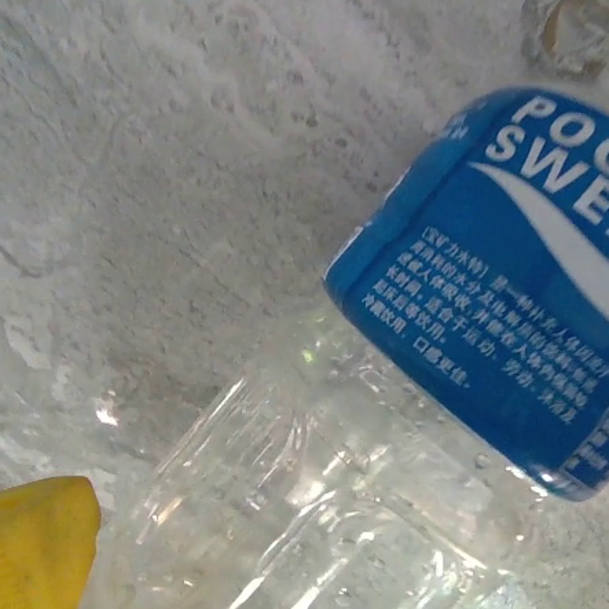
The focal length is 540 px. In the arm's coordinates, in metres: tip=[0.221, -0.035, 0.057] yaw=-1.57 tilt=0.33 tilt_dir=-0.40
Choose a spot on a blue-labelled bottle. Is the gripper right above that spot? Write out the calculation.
Blue-labelled bottle: pixel (557, 270)
Going straight down, the gripper lands at: (342, 417)
Gap right in the picture: about 0.024 m
Gap up in the picture: about 0.042 m
Picture right, in the arm's axes = (cos(yaw), sin(yaw)) = (cos(-1.57), sin(-1.57)) = (0.001, -1.000)
Picture up, in the arm's axes = (-sin(yaw), cos(yaw)) = (1.000, 0.001)
Move = gap right * picture right + gap up * picture up = 0.024 * (0.001, -1.000) + 0.042 * (1.000, 0.001) = (0.042, -0.024) m
New position = tip + move = (0.221, -0.035) + (0.042, -0.024) = (0.263, -0.059) m
Length of the move = sqrt(0.042^2 + (-0.024)^2) = 0.048 m
Lined up (within 0.02 m)? 0.048 >= 0.02, so no
